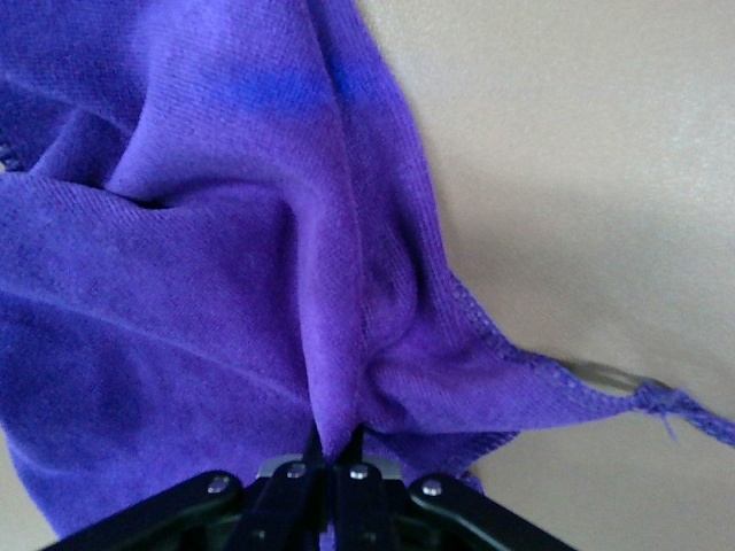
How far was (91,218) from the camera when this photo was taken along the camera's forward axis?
128 millimetres

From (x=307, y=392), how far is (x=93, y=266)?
0.074m

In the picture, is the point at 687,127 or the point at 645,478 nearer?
the point at 687,127

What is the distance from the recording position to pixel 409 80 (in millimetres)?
121

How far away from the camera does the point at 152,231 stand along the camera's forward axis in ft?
0.421

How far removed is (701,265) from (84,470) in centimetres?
21.9

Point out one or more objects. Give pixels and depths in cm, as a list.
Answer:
- cloth (207,254): 13.0 cm

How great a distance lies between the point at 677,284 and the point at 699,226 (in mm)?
17

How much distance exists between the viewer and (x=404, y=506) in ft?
0.359

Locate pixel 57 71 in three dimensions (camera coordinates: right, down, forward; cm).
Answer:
(-9.0, -5.9, 12.6)

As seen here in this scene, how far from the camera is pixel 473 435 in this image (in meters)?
0.144

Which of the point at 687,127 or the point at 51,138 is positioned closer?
the point at 687,127

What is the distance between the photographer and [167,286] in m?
0.131

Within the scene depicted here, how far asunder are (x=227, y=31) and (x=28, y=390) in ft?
0.449

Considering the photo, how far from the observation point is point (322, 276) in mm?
124

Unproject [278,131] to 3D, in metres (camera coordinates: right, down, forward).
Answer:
(-0.024, -0.038, 0.115)

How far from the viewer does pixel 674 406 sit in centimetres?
13.6
